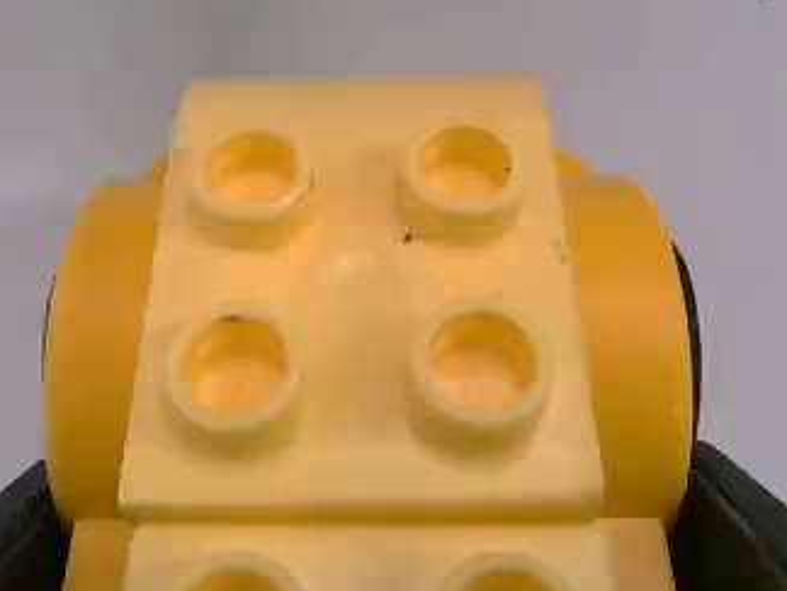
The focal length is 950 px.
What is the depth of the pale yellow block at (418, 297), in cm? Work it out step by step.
Real size ~ 3.4 cm
Edges: (149, 297), (574, 297)
Size in the image = 574 - 149 = 425 px
Distance = focal length * real size / size in the image = 950 * 3.4 / 425 = 7.6 cm
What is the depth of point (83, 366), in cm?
8.0
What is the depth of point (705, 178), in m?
0.129
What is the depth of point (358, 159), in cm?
8.3
